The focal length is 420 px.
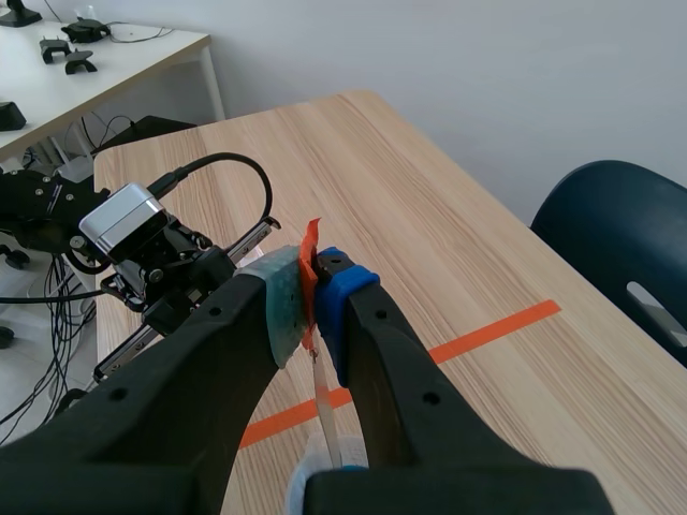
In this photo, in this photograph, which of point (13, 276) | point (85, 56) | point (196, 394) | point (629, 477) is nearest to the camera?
point (196, 394)

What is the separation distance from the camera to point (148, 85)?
1380 mm

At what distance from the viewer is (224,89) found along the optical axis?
1362 mm

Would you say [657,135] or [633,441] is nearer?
[633,441]

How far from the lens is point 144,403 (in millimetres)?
62

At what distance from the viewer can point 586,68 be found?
81.9 centimetres

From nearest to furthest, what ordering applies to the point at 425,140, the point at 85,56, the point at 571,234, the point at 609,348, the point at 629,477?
the point at 629,477, the point at 609,348, the point at 571,234, the point at 425,140, the point at 85,56

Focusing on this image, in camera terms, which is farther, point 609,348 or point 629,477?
point 609,348

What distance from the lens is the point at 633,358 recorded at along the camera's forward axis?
0.46 m

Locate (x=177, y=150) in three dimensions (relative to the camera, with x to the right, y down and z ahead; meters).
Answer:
(-0.332, -0.201, 0.803)

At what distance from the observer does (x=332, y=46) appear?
1078 mm

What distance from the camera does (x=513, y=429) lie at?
0.41m

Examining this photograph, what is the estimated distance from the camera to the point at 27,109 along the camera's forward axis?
0.96 meters

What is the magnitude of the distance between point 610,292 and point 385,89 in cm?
73.4

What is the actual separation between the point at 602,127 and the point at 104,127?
1515mm

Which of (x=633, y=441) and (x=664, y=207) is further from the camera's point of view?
(x=664, y=207)

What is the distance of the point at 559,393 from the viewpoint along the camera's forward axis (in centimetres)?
43.7

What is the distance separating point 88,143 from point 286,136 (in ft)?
3.08

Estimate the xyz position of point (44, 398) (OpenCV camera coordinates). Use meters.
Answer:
(-0.955, 0.448, 1.293)

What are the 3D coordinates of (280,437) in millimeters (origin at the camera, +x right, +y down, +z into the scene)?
(-70, 183, 419)

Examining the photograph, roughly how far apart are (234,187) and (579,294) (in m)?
0.55

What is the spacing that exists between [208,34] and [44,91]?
1.537 ft

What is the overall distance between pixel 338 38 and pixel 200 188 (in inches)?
23.43
